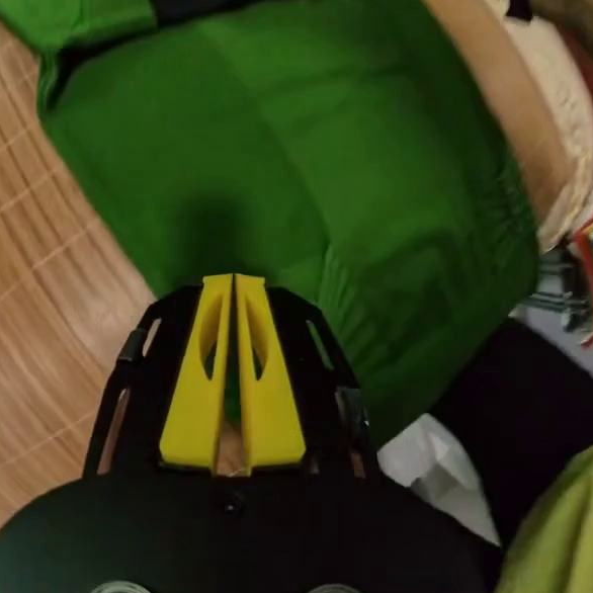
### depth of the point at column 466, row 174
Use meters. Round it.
~0.30 meters

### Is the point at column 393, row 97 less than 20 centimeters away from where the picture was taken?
no

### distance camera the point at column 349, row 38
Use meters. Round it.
~0.22 meters

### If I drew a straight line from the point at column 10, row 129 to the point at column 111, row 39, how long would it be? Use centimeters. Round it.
~12 centimeters

